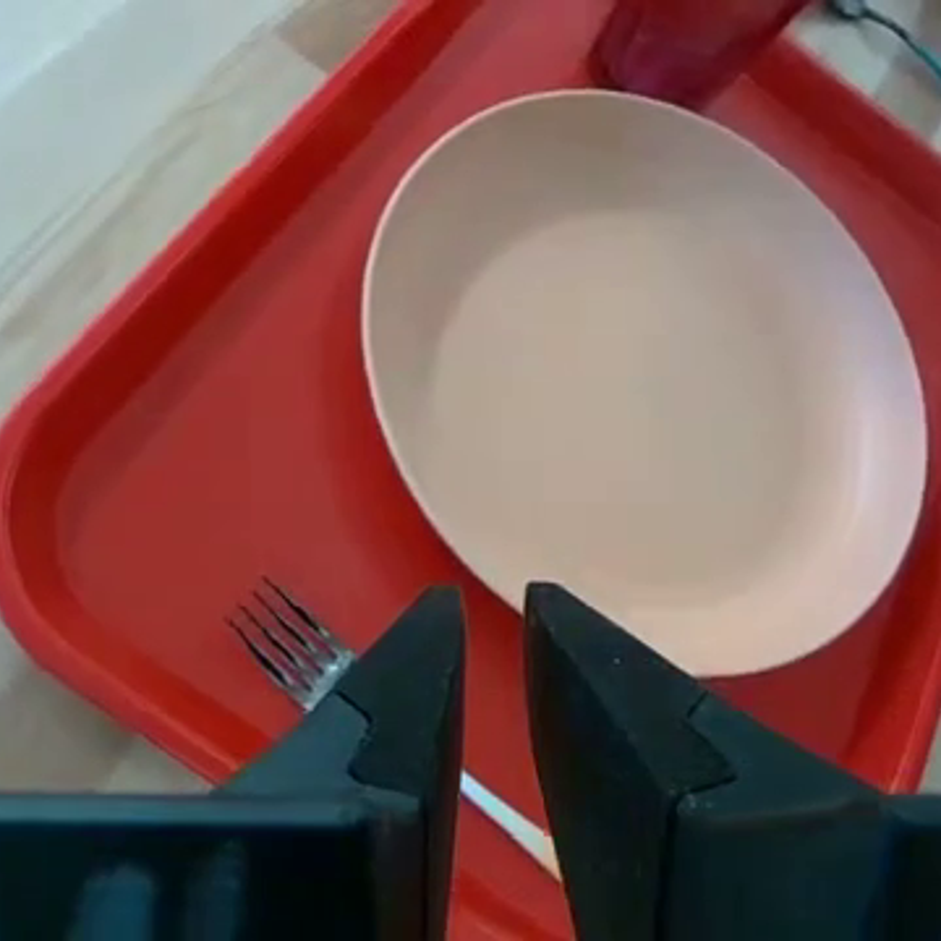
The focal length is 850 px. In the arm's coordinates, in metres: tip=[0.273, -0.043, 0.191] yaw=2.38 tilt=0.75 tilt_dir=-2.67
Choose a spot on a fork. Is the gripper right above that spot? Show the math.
Fork: at (299, 652)
Where the gripper would land: (284, 727)
Offset right in the picture ~ 0.003 m
Offset up in the picture ~ 0.025 m
Picture right, in the arm's axes = (cos(yaw), sin(yaw)) = (cos(2.38), sin(2.38)) = (-0.724, 0.690)
Picture up, in the arm's axes = (-sin(yaw), cos(yaw)) = (-0.690, -0.724)
Move = offset right * picture right + offset up * picture up = 0.003 * (-0.724, 0.690) + 0.025 * (-0.690, -0.724) = (-0.019, -0.016) m
Target = tip + move = (0.273, -0.043) + (-0.019, -0.016) = (0.254, -0.059) m
Length of the move = sqrt((-0.019)**2 + (-0.016)**2) = 0.025 m
Lined up (within 0.02 m)? 0.025 >= 0.02, so no
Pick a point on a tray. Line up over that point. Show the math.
Tray: at (189, 471)
Where the gripper would land: (284, 727)
Offset right in the picture ~ -0.040 m
Offset up in the picture ~ 0.089 m
Picture right, in the arm's axes = (cos(yaw), sin(yaw)) = (cos(2.38), sin(2.38)) = (-0.724, 0.690)
Picture up, in the arm's axes = (-sin(yaw), cos(yaw)) = (-0.690, -0.724)
Move = offset right * picture right + offset up * picture up = -0.040 * (-0.724, 0.690) + 0.089 * (-0.690, -0.724) = (-0.032, -0.092) m
Target = tip + move = (0.273, -0.043) + (-0.032, -0.092) = (0.241, -0.135) m
Length of the move = sqrt((-0.032)**2 + (-0.092)**2) = 0.097 m
Lined up to begin with (within 0.02 m)? 0.097 >= 0.02, so no
